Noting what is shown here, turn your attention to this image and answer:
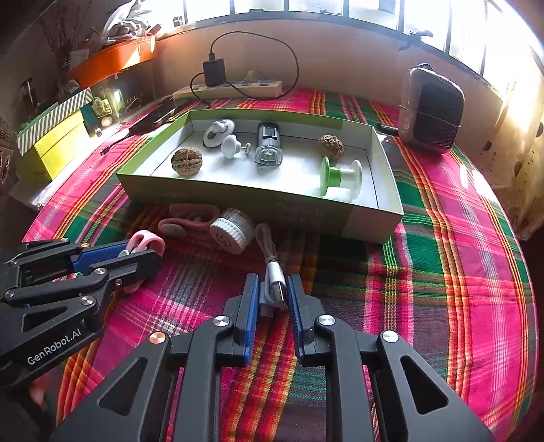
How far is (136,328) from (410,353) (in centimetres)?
15.1

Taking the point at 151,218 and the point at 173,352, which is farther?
the point at 151,218

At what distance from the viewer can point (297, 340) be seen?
0.07m

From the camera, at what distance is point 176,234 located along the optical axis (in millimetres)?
143

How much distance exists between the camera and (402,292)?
121 mm

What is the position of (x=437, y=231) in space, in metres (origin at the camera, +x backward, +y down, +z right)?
(-0.152, 0.003, 0.158)

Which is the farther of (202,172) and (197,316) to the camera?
(202,172)

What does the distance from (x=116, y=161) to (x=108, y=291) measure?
25.5 centimetres

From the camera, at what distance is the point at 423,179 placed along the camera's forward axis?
201 millimetres

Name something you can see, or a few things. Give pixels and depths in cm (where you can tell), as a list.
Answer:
- ribbed white cap (231, 231): 12.4 cm
- white USB cable (272, 286)

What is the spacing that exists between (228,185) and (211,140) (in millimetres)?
122

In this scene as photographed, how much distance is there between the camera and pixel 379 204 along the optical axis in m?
0.17

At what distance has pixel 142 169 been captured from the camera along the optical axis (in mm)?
185

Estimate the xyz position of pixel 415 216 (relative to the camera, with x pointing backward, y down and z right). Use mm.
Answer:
(-165, -11, 138)

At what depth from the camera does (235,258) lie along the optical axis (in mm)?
142

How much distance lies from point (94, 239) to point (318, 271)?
0.21 meters

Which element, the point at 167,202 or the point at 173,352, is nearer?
the point at 173,352

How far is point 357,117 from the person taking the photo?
0.32m
